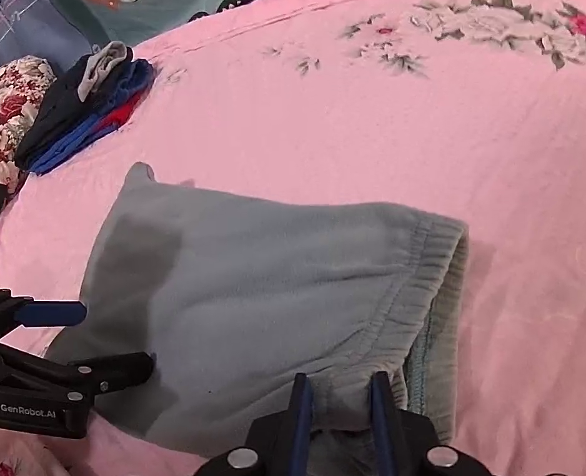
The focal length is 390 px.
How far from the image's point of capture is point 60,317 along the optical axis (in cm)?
24.2

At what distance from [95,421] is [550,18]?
0.582 meters

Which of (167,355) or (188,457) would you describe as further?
(167,355)

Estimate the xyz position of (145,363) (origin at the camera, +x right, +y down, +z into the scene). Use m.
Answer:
(-0.083, 0.066, 0.193)

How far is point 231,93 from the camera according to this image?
1.366 feet

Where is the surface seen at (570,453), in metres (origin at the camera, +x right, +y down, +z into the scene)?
(0.108, 0.083, 0.104)

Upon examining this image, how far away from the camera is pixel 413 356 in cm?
14.2

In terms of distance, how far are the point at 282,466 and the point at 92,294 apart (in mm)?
229

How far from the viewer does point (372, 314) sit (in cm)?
14.8

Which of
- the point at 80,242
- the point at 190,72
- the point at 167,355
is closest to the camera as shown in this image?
the point at 167,355

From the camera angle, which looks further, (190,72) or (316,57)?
(190,72)

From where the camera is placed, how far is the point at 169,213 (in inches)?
9.60

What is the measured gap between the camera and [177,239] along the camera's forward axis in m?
0.228

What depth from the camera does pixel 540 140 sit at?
22.0cm

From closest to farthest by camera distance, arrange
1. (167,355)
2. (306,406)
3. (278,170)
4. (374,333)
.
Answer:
(306,406) < (374,333) < (167,355) < (278,170)

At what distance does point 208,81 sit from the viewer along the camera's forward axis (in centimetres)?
46.6

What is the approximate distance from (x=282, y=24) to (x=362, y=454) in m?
0.543

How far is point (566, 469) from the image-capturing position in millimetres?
100

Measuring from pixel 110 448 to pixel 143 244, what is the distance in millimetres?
131

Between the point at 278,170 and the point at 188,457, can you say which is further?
the point at 278,170

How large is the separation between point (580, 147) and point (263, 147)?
24.6 centimetres

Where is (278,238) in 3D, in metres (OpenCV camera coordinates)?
(-0.007, 0.000, 0.192)

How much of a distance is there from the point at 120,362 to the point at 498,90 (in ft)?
1.085
